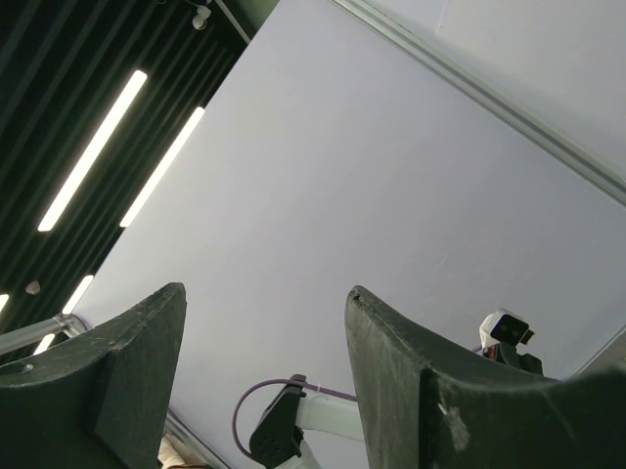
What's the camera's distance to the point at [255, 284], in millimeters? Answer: 968 millimeters
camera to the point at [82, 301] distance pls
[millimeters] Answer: 1033 millimeters
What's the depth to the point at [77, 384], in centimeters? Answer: 6.4 centimeters
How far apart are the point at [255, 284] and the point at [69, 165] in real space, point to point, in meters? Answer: 1.937 meters
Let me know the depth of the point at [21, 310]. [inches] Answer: 108.8 inches
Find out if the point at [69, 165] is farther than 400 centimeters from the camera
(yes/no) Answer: No
